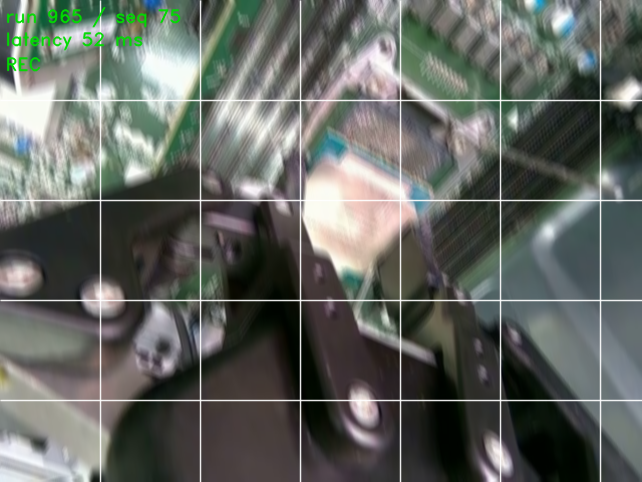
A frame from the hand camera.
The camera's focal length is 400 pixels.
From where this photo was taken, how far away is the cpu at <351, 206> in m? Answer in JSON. {"value_m": 0.144}
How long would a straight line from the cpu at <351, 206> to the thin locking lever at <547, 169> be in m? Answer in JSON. {"value_m": 0.069}
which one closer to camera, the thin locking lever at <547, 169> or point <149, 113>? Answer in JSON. {"value": "thin locking lever at <547, 169>"}
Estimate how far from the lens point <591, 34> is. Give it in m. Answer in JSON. {"value_m": 0.154}
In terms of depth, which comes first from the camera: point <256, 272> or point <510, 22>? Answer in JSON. {"value": "point <256, 272>"}
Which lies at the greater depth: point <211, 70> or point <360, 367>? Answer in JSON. {"value": "point <211, 70>"}
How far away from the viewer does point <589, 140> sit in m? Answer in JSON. {"value_m": 0.176}
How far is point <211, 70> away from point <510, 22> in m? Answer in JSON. {"value_m": 0.117}
